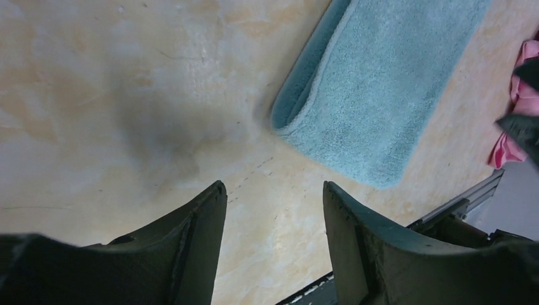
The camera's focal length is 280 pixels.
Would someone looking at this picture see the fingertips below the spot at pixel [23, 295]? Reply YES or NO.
NO

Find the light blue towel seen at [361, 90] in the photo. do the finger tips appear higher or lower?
lower

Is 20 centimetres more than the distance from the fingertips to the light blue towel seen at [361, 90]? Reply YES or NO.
YES

